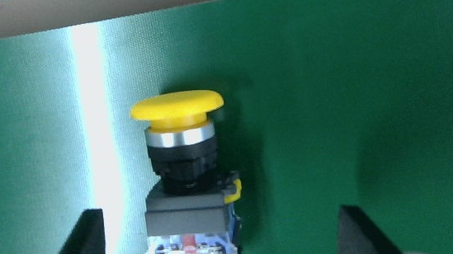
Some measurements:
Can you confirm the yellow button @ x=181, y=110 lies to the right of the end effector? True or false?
false
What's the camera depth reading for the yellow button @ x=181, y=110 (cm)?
15.4
